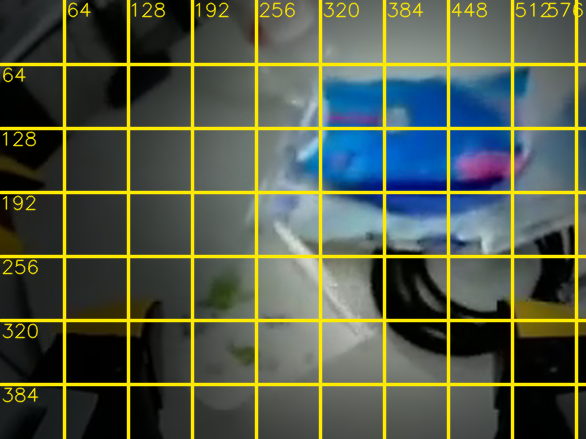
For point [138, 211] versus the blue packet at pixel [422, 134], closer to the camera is the blue packet at pixel [422, 134].
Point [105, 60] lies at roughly 61.4 inches from the camera.
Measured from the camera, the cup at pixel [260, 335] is 6.6 inches away.
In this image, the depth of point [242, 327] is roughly 6.6 inches.
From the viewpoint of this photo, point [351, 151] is 9.3 inches away.
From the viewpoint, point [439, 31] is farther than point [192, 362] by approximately 5.4 inches.
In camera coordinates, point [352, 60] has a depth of 13.1 inches.
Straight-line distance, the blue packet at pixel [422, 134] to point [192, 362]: 6.6 inches.
